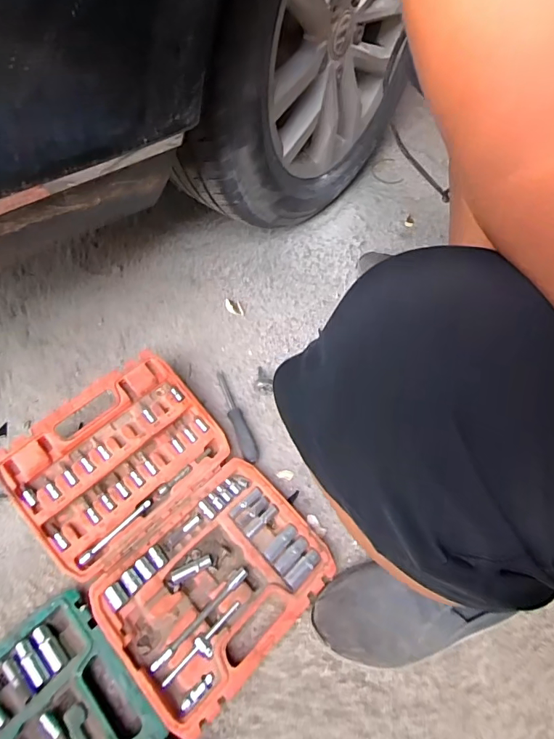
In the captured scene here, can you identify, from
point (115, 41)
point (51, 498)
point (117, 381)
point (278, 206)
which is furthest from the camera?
point (278, 206)

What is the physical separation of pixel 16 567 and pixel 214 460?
0.280m

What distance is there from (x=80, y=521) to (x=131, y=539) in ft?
0.233

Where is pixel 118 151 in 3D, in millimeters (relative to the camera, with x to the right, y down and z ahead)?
(-148, -203, 390)

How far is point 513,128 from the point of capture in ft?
0.602

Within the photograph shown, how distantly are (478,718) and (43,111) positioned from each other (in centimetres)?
76.5

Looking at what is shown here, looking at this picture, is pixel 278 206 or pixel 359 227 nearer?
pixel 278 206

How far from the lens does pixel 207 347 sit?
0.748m

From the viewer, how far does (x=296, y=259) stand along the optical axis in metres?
0.852

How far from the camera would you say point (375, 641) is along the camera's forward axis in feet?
1.822

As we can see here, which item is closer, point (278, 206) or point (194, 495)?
point (194, 495)

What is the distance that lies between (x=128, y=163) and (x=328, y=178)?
499 millimetres

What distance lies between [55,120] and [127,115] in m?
0.060

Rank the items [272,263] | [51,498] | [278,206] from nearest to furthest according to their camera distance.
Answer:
[51,498] → [278,206] → [272,263]

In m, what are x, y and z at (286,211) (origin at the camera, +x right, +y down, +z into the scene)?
(0.016, -0.280, 0.754)

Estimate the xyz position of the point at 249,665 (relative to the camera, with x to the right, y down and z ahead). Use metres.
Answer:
(-0.033, 0.343, 0.549)

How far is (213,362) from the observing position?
73.9cm

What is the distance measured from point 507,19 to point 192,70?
0.974ft

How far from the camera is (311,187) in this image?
790 mm

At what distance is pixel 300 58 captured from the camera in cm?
58.7

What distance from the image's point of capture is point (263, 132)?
0.569 metres

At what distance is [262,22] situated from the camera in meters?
0.476

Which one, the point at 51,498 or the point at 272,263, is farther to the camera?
the point at 272,263
